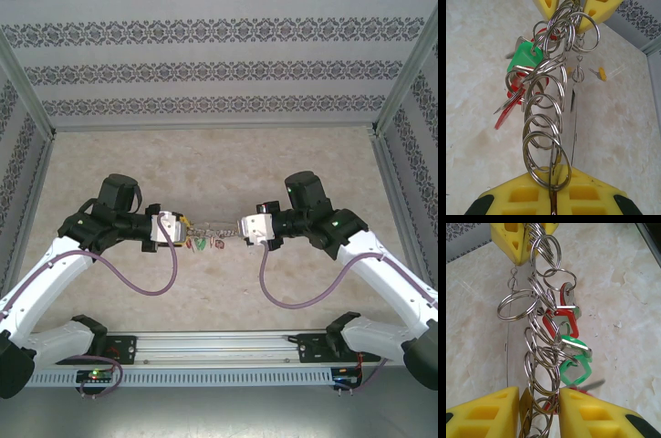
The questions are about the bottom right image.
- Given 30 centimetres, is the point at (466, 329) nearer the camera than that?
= No.
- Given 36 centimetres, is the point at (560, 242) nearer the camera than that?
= No.
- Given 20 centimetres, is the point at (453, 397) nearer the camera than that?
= No.
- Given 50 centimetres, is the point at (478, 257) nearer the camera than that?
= No.
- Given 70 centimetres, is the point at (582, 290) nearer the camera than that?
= Yes.
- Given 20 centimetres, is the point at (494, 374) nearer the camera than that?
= No.
